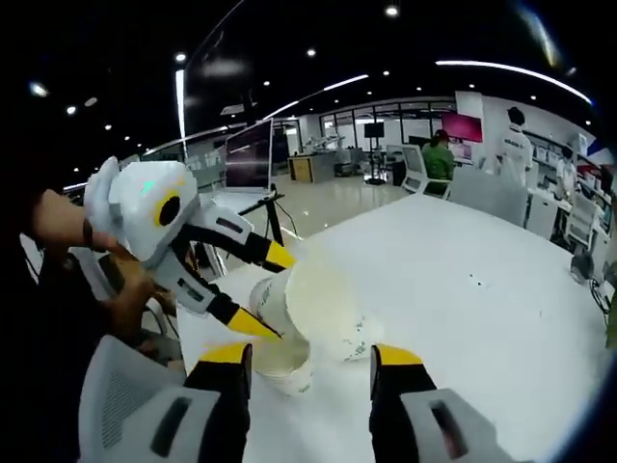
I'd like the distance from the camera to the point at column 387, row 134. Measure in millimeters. 4478 millimetres
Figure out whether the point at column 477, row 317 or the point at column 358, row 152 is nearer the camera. the point at column 477, row 317
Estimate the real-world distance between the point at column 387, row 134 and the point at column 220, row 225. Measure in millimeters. 5632 millimetres
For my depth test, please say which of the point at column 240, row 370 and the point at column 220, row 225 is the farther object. the point at column 220, row 225
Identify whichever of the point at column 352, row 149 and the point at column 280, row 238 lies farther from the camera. the point at column 352, row 149
